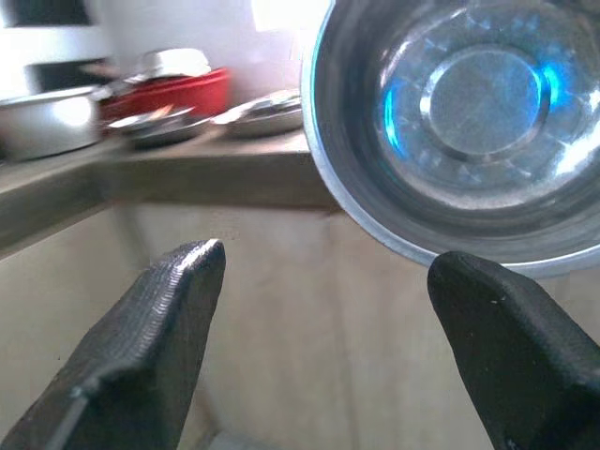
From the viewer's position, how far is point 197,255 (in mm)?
85

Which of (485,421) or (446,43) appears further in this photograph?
(446,43)

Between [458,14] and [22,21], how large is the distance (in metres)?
1.31

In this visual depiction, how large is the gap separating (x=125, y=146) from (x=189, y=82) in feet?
0.78

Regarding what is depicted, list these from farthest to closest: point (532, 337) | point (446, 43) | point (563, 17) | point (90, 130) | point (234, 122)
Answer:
point (90, 130)
point (234, 122)
point (446, 43)
point (563, 17)
point (532, 337)

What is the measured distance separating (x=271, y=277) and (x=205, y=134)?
323mm

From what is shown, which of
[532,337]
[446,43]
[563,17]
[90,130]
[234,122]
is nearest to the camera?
[532,337]

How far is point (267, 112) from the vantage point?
24.94 inches

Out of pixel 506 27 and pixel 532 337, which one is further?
pixel 506 27

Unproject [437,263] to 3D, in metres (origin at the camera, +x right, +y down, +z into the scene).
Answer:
(0.035, 0.010, 0.100)

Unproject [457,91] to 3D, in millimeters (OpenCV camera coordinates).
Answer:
(77, -67, 190)

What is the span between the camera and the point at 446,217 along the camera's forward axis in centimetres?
18.3

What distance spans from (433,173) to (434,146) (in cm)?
1.4

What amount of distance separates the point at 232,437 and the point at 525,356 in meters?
1.11

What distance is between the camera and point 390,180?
0.20 metres

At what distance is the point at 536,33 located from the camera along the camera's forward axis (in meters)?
0.17

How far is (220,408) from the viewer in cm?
98.0

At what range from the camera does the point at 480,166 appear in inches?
7.44

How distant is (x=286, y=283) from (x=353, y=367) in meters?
0.20

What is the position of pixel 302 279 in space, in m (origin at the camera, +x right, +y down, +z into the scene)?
(0.000, 0.092, 0.639)

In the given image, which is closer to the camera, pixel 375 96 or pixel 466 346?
pixel 466 346

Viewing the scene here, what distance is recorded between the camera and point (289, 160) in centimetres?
52.0

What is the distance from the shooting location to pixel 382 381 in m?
0.67
